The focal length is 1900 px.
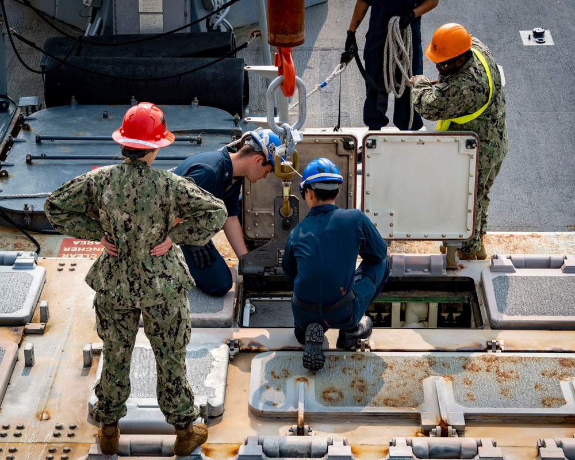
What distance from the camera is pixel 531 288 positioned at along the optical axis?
10.4 m

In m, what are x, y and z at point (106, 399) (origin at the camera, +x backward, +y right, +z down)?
(-8.13, -0.77, 0.72)

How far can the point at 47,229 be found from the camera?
12844 mm

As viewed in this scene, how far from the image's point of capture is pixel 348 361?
31.0 ft

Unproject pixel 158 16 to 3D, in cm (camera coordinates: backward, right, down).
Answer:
(-1708, -116, -192)

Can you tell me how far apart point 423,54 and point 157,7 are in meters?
3.94

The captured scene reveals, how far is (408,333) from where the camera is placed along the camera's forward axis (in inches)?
395

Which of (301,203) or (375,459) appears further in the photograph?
(301,203)

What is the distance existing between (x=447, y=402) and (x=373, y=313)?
277 centimetres

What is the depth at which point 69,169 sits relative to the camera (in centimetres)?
1399

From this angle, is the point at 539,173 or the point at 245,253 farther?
the point at 539,173

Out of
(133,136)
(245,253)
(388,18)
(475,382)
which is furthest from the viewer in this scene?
(388,18)

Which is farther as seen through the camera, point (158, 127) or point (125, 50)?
point (125, 50)

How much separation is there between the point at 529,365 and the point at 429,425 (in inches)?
36.6

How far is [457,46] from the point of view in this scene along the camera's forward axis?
35.5 ft

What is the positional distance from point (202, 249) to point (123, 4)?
23.3ft

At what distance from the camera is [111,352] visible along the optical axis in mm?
7945

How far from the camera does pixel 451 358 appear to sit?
374 inches

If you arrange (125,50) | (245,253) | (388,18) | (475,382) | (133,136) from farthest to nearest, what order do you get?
1. (125,50)
2. (388,18)
3. (245,253)
4. (475,382)
5. (133,136)

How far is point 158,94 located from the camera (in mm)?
15961

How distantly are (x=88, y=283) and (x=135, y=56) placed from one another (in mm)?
8873

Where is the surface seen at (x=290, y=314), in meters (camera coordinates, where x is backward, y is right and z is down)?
(-11.20, 0.02, 0.50)

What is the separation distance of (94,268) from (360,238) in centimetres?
186
